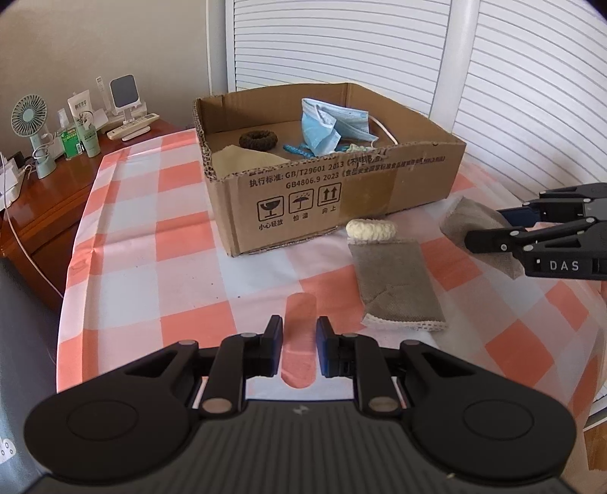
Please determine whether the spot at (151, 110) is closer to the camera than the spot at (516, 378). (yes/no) No.
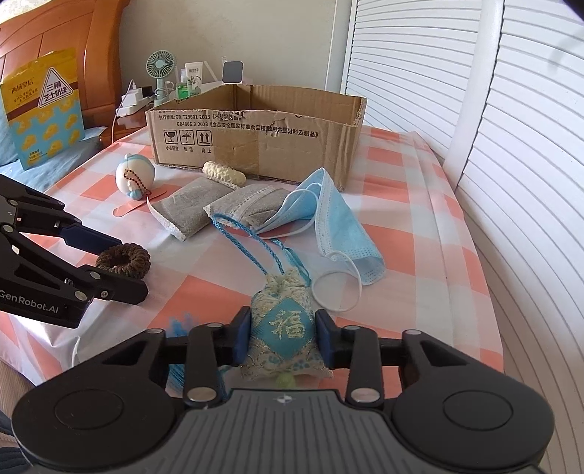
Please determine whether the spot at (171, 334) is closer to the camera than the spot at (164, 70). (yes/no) Yes.
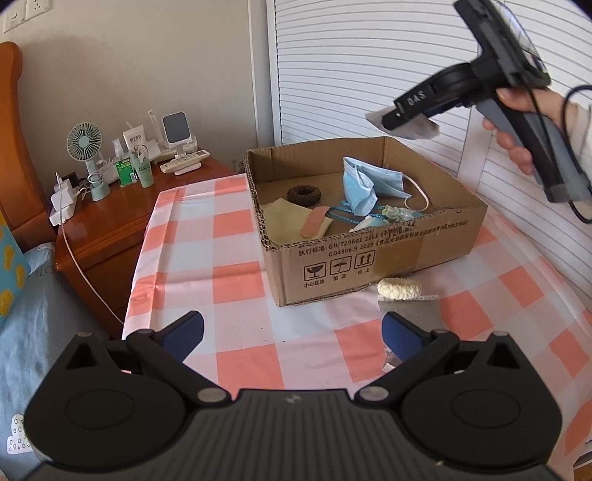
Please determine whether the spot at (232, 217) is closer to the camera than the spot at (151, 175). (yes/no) Yes.
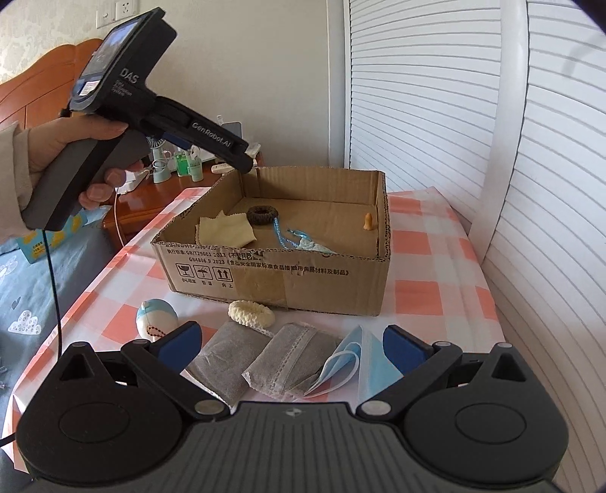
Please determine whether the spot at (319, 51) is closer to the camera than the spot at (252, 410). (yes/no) No.
